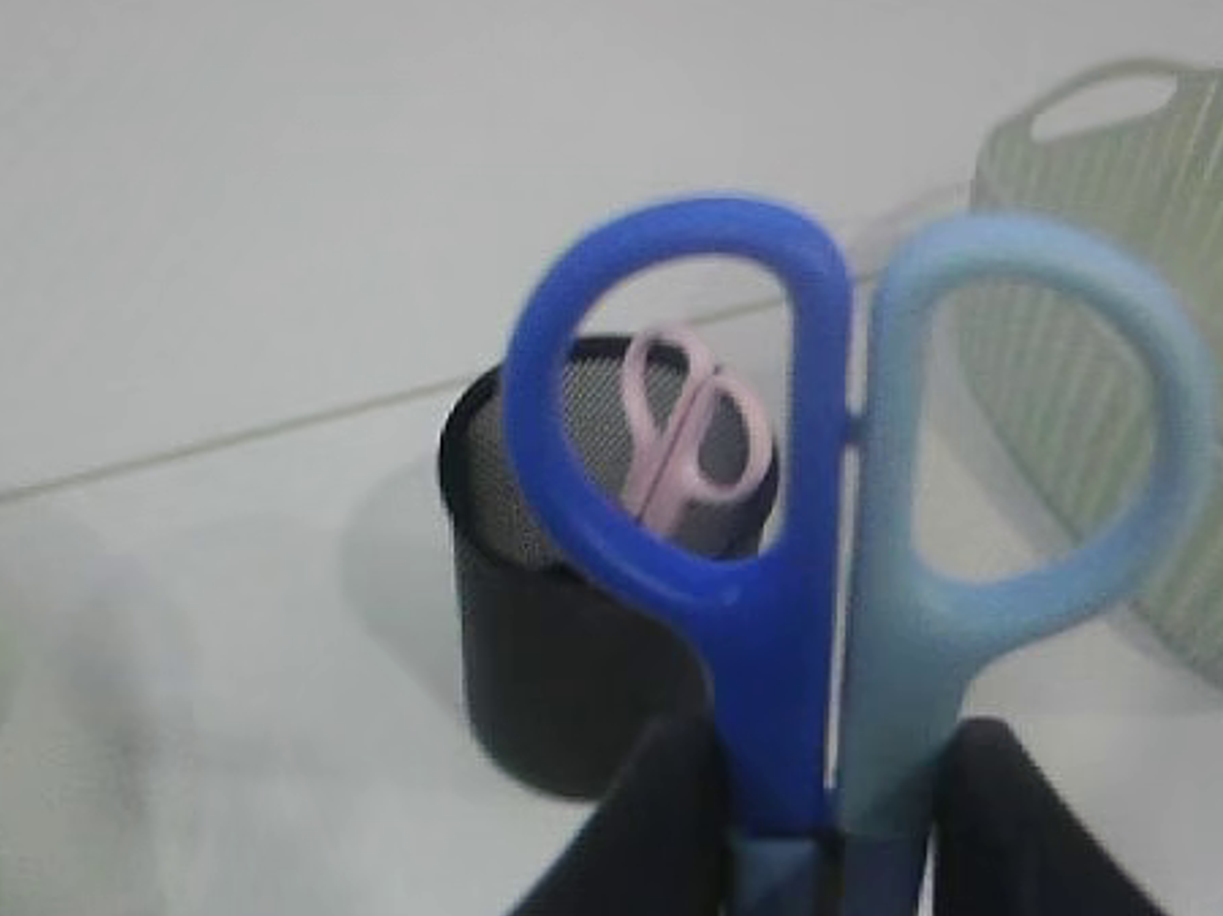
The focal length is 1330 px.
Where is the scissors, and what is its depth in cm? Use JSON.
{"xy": [667, 477], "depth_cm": 33.5}
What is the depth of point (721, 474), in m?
0.34
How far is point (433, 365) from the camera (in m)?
0.48
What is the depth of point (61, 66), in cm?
55.2
